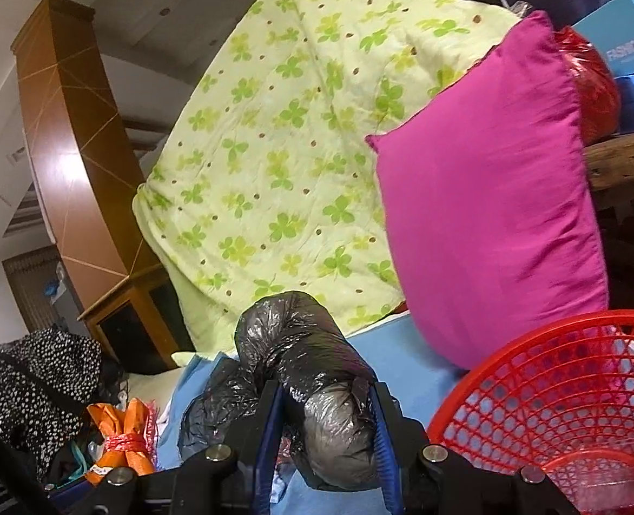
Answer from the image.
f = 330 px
Query: What's the camera depth reading for the crumpled black plastic bag near column 310, row 380, in inches? A rough figure will do.
Result: I'd say 4 inches.
Query: Estimate how far from the lens the surface at column 216, row 493 is. (Unit: inches) A rough figure will do.
Result: Its depth is about 2 inches.
Query: Range to the red basket near column 586, row 386, in inches? A rough figure will do.
Result: Roughly 8 inches from the viewpoint.
Query: Work out how far the surface at column 253, row 129 is from the camera's viewpoint. (Unit: inches) A rough figure will do.
Result: About 44 inches from the camera.
